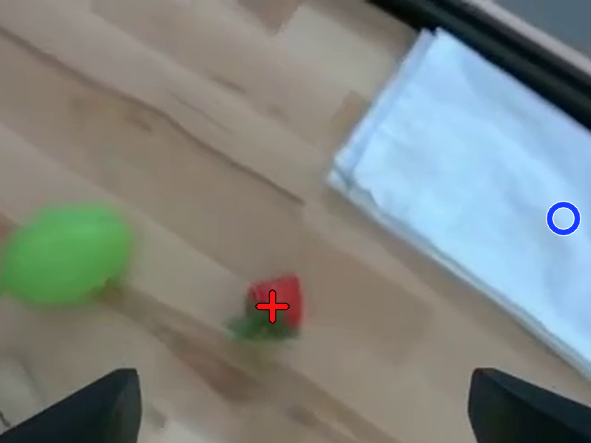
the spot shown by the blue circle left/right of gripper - right
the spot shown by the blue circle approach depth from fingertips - 8 inches
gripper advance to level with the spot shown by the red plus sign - 6 inches
